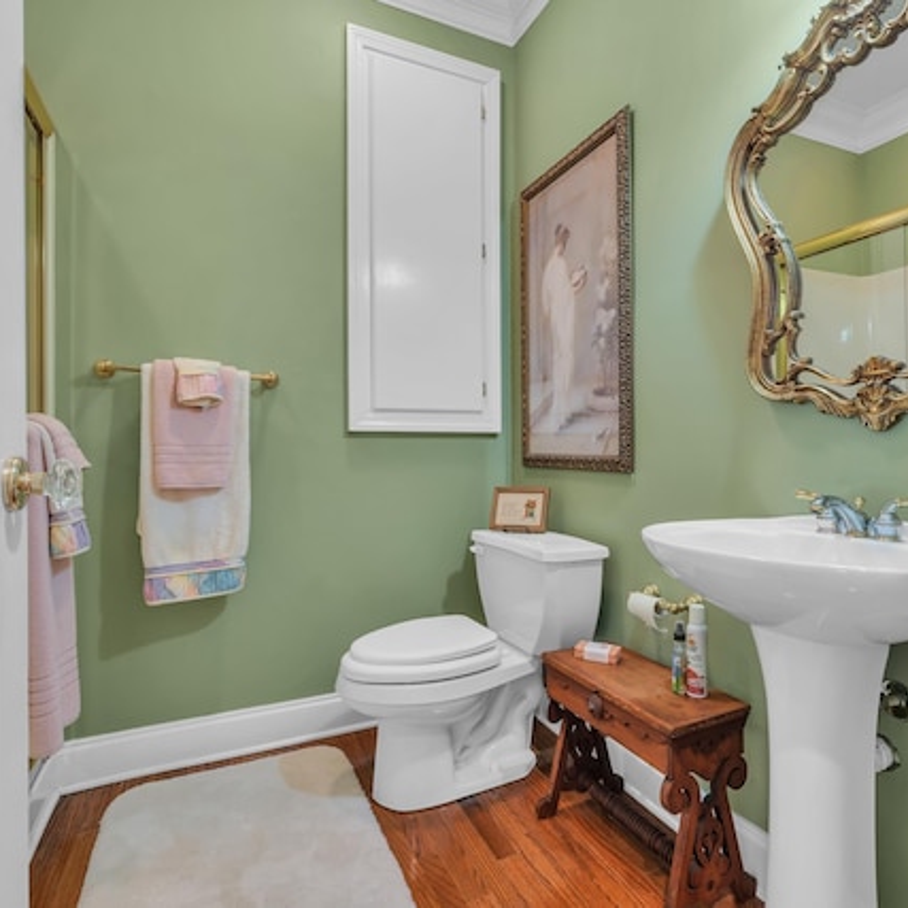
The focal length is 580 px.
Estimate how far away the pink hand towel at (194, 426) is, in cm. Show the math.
Edges: (193, 360), (193, 493)
Real size ≈ 40.6 cm
Size in the image = 493 - 360 = 133 px
Depth = focal length * real size / size in the image = 580 * 40.6 / 133 = 177.1 cm
